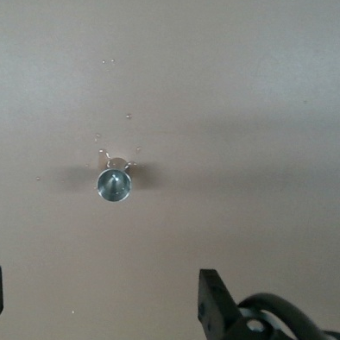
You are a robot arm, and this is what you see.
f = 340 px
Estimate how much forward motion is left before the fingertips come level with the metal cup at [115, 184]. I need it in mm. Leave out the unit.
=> 344
